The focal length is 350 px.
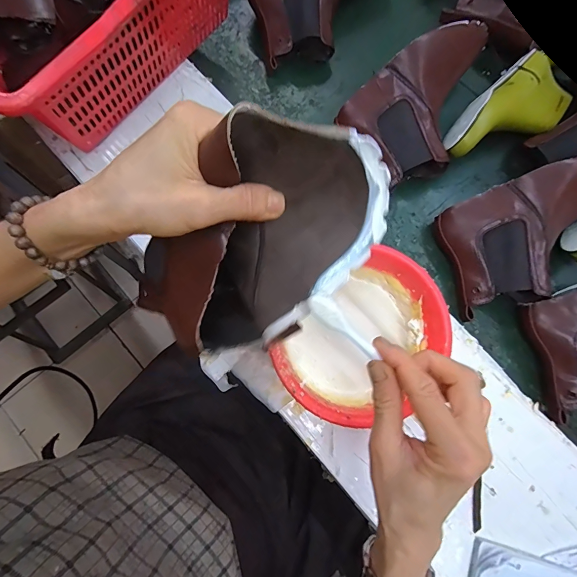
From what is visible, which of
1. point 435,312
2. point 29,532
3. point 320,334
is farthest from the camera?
point 320,334

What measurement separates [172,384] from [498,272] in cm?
46.0

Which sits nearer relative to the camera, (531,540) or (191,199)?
(191,199)

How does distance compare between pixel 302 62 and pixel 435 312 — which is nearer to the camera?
pixel 435 312

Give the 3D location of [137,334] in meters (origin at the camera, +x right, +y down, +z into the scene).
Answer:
(-0.526, 0.161, 1.201)

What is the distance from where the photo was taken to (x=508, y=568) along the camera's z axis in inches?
14.76

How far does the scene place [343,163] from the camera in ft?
0.742

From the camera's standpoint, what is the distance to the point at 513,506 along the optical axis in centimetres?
40.2

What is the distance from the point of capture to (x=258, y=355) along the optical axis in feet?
1.391

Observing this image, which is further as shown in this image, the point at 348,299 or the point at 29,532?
the point at 348,299

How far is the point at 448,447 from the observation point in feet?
0.708

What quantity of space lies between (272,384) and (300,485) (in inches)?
6.40

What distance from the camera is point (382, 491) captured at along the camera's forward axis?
0.777 ft

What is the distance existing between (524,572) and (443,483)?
0.294 meters

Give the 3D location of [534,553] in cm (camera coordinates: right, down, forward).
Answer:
(27.9, 30.1, 39.1)

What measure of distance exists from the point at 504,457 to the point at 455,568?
13.7cm

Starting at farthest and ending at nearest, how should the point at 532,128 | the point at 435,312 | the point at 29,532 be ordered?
1. the point at 532,128
2. the point at 435,312
3. the point at 29,532

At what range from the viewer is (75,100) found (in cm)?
39.3

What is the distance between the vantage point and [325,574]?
17.58 inches

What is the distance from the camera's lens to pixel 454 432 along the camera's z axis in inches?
8.56

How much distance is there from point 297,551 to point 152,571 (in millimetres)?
265

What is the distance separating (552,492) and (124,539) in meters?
0.461

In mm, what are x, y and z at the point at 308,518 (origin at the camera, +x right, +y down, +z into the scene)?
(27, 302, 452)
